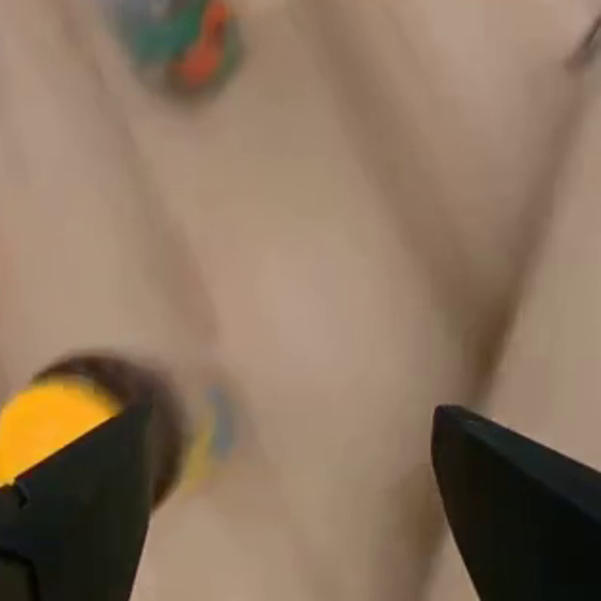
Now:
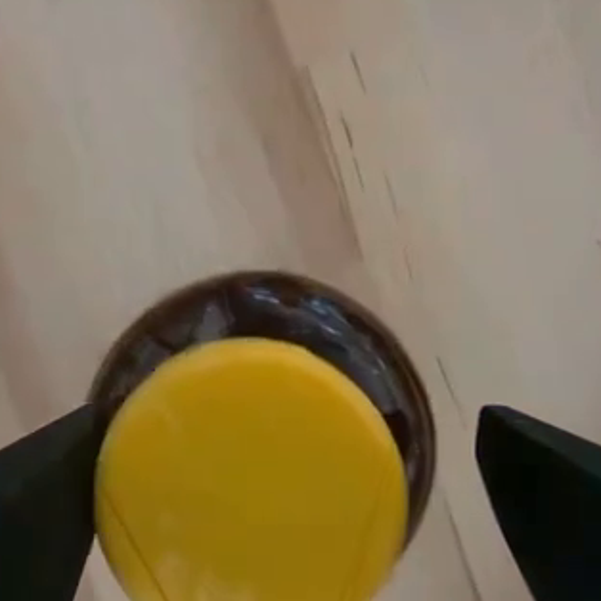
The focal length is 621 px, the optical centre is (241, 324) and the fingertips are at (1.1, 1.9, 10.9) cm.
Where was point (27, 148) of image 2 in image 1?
[15, 288]
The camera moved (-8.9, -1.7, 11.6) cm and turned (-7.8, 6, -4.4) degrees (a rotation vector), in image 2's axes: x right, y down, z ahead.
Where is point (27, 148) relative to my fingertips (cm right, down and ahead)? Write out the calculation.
Match in image 1: (15, 288)
Lens distortion: small
With the camera's turn undone = (15, 288) rotated by (7.8, -6, 4.4) degrees = (-60, 177)
Shift in x = -60 − 27 = -87 px
Pixels from centre = -60 − 241 = -301 px
Depth = (focal length × move right − pixels from centre × move ahead) ÷ shift = (621 × (-8.9) − (-301) × 11.6) ÷ (-87) = (-5526.9 − (-3491.6)) ÷ (-87) = -2035.3 ÷ (-87) = 23.4 cm
Right of the camera = (x − centre x) × depth ÷ focal length = (27 − 241) × 23.4 ÷ 621 = -8.1 cm
Down from the camera = (y − centre y) × depth ÷ focal length = (148 − 324) × 23.4 ÷ 621 = -6.6 cm
Offset = (right, down, depth) − fingertips = (-8.1, -6.6, 23.4) − (1.1, 1.9, 10.9) = (-9.2, -8.5, 12.5) cm
Between the fingers? no
